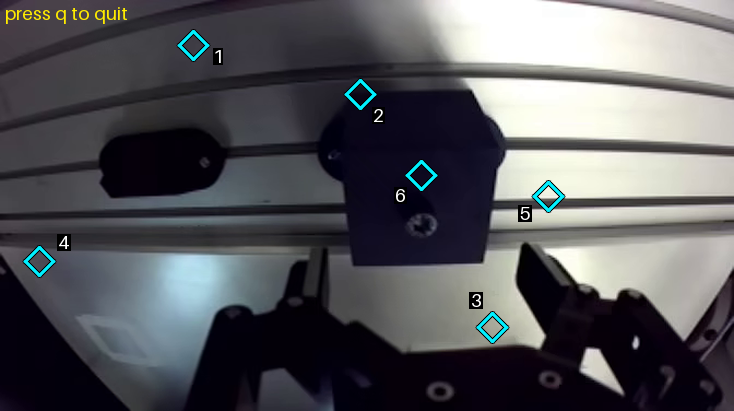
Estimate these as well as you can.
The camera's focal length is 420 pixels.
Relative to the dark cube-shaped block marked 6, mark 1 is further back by 3.4 cm.
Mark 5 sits 27.8 cm from the camera.
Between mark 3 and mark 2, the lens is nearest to mark 2.
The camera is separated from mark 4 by 35.5 cm.
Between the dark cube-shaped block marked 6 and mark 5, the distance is 13.7 cm.
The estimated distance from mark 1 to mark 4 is 31.0 cm.
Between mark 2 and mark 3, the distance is 24.6 cm.
